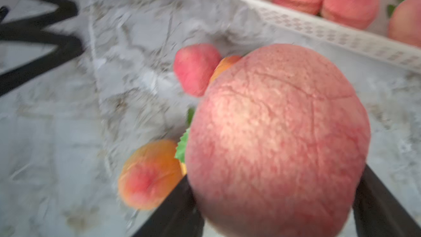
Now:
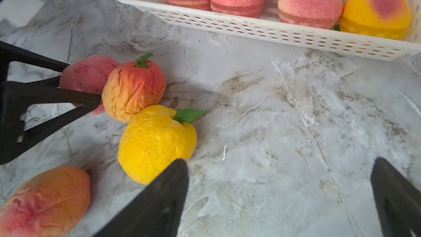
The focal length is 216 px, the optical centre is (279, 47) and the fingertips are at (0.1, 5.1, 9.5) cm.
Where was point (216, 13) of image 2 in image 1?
[331, 22]
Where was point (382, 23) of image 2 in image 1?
out of view
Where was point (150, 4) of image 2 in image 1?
[265, 4]
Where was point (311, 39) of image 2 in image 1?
out of view
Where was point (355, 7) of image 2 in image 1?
out of view
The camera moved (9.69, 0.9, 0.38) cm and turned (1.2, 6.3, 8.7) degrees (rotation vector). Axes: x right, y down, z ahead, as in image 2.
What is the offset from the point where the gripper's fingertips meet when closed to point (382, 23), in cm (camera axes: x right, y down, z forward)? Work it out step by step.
Same point in image 1: out of view, so can't triangulate
Estimated depth ≈ 21.5 cm
Right of the camera ≈ 10.2 cm
Down from the camera ≈ -2.2 cm
Offset = (right, down, depth) - fingertips = (10.2, -2.2, 21.5) - (0.1, 5.1, 9.5) = (10.1, -7.3, 12.0) cm
Between the fingers? no
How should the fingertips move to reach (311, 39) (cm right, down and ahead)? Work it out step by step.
Same point in image 1: out of view, so can't triangulate
Estimated depth ≈ 24.4 cm
Right of the camera ≈ 3.5 cm
Down from the camera ≈ -0.8 cm
Offset = (right, down, depth) - fingertips = (3.5, -0.8, 24.4) - (0.1, 5.1, 9.5) = (3.4, -5.9, 14.9) cm
Between the fingers? no
